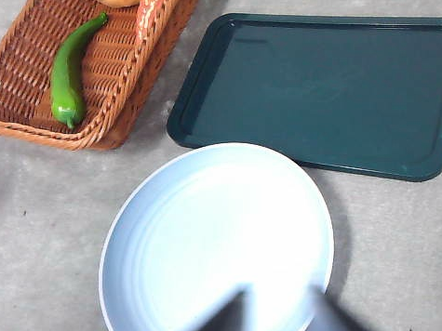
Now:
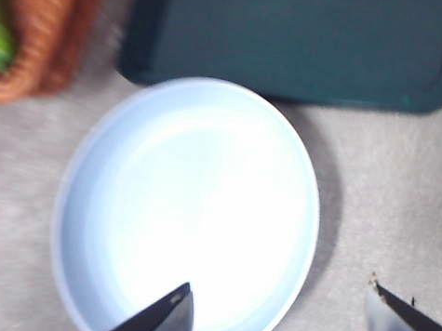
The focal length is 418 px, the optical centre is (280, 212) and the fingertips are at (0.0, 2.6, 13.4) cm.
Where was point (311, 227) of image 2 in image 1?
[325, 265]
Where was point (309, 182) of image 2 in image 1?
[325, 228]
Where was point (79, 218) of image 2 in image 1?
[122, 253]
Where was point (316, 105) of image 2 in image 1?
[331, 169]
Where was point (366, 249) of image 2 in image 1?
[370, 287]
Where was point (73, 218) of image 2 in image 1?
[118, 251]
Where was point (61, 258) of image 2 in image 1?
[103, 288]
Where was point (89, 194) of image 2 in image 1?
[133, 233]
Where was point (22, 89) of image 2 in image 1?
[94, 140]
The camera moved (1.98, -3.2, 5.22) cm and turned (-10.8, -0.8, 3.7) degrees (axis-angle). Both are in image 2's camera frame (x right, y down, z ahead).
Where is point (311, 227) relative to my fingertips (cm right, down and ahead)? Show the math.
Same point in image 1: (325, 265)
Lens distortion: small
With the camera's turn undone = (325, 265) rotated by (10.8, 0.8, -3.7) degrees = (331, 183)
Parallax in y = 183 - 227 = -44 px
Pixels from centre = 183 - 212 = -29 px
Depth = (focal length * move down - pixels from centre * move ahead) / parallax = (418 * (-3.2) - (-29) * 5.22) / (-44) = (-1337.6 - (-151.38)) / (-44) = -1186.22 / (-44) = 27.0 cm
Right of the camera = (x - centre x) * depth / focal length = (311 - 280) * 27.0 / 418 = 2.0 cm
Down from the camera = (y - centre y) * depth / focal length = (227 - 212) * 27.0 / 418 = 1.0 cm
From the fingertips = (right, down, depth) - fingertips = (2.0, 1.0, 27.0) - (0.0, 2.6, 13.4) = (2.0, -1.6, 13.6) cm
Between the fingers? no
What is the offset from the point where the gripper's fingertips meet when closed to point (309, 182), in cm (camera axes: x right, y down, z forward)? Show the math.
Same point in image 1: (325, 228)
Lens distortion: small
With the camera's turn undone = (325, 228) rotated by (10.8, 0.8, -3.7) degrees = (330, 146)
Parallax in y = 146 - 182 = -36 px
Pixels from centre = 146 - 212 = -66 px
Depth = (focal length * move down - pixels from centre * move ahead) / parallax = (418 * (-3.2) - (-66) * 5.22) / (-36) = (-1337.6 - (-344.52)) / (-36) = -993.08 / (-36) = 27.6 cm
Right of the camera = (x - centre x) * depth / focal length = (309 - 280) * 27.6 / 418 = 1.9 cm
Down from the camera = (y - centre y) * depth / focal length = (182 - 212) * 27.6 / 418 = -2.0 cm
From the fingertips = (right, down, depth) - fingertips = (1.9, -2.0, 27.6) - (0.0, 2.6, 13.4) = (1.9, -4.6, 14.2) cm
Between the fingers? no
